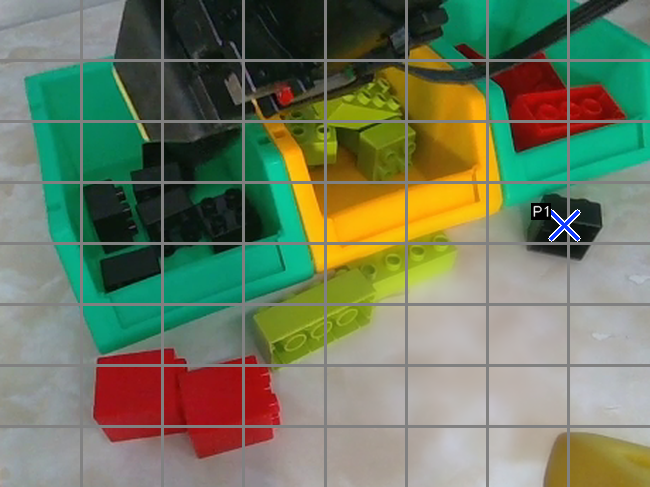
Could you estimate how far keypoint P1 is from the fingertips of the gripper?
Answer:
29.0cm
